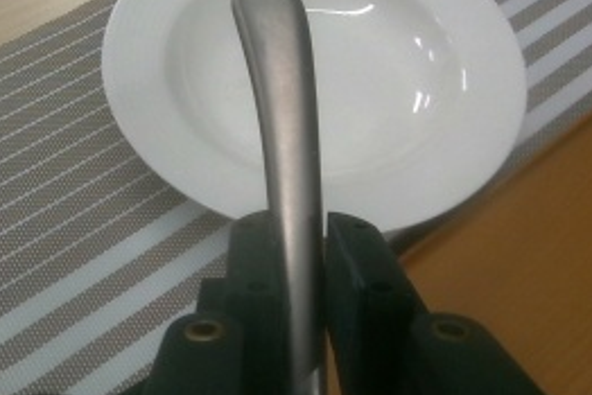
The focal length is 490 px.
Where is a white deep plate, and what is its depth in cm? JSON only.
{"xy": [421, 71], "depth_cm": 26.6}
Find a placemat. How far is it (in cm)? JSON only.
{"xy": [68, 251], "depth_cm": 23.0}
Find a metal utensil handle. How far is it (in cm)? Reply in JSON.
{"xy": [267, 5], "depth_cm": 11.0}
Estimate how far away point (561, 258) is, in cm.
23.2
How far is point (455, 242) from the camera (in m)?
0.233
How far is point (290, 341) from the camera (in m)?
0.090
